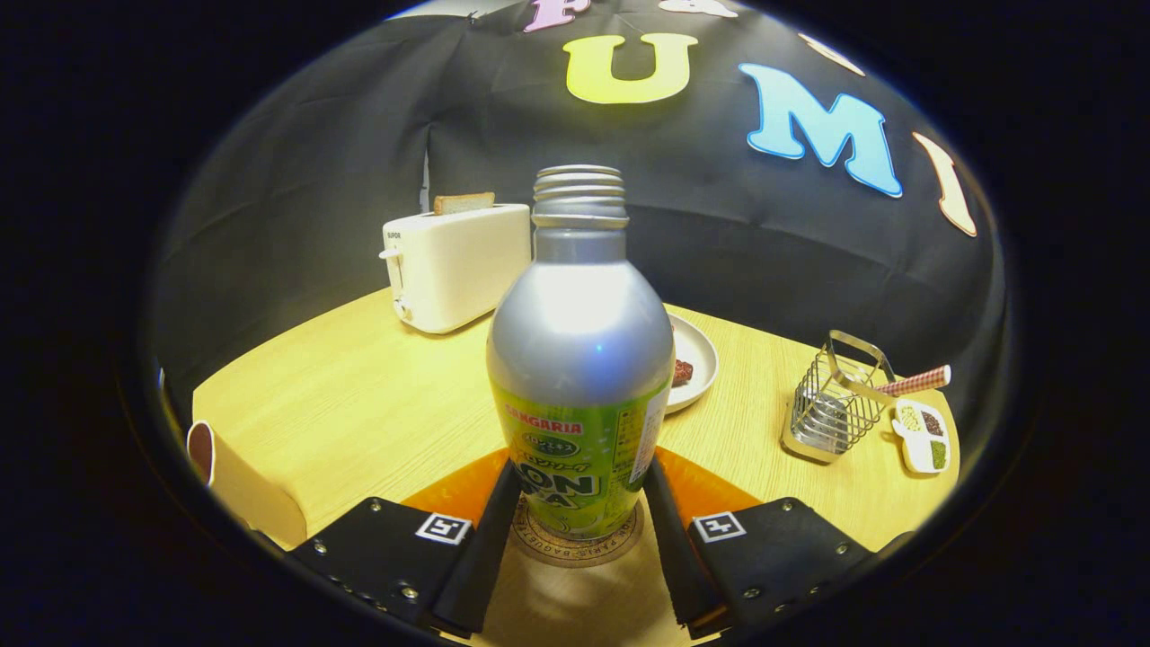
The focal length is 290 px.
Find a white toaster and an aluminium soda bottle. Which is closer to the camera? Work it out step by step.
White toaster: pixel (456, 254), depth ≈ 33.7 cm
Aluminium soda bottle: pixel (580, 342), depth ≈ 7.4 cm
Comparison: 7.4 < 33.7
Closer to the camera: aluminium soda bottle
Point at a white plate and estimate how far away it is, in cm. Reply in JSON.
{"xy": [696, 353], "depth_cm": 29.0}
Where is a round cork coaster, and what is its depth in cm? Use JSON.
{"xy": [569, 553], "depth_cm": 12.3}
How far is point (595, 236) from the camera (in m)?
0.077
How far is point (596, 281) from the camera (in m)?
0.078
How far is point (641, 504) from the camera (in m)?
0.157
